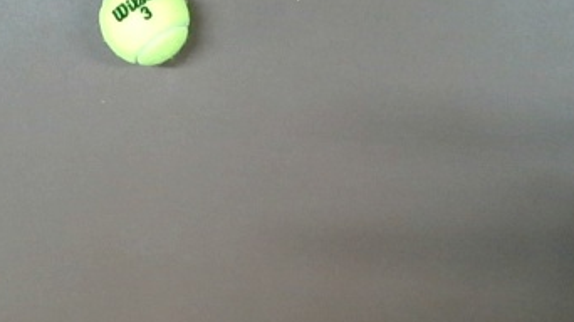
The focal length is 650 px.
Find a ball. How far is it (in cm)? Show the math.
Location: (143, 9)
Edges: (99, 19), (188, 19)
Size in the image = 188 - 99 = 89 px
Physical size ≈ 6.7 cm
Distance from the camera = focal length * physical size / size in the image = 650 * 6.7 / 89 = 48.9 cm
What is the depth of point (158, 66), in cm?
54.9
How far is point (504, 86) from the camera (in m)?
0.542
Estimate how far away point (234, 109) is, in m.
0.557
